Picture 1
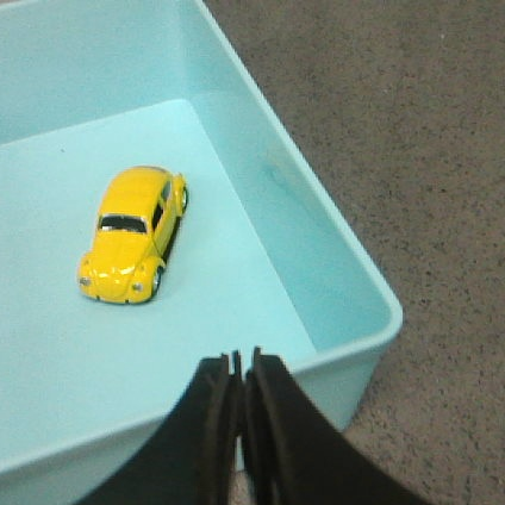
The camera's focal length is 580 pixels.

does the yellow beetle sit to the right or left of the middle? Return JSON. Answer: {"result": "left"}
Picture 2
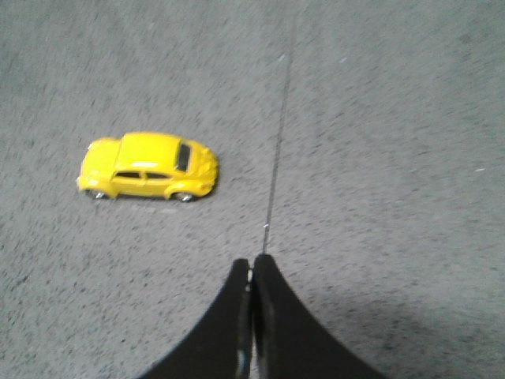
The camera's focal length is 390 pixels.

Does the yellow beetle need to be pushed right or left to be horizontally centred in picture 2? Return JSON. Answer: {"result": "right"}
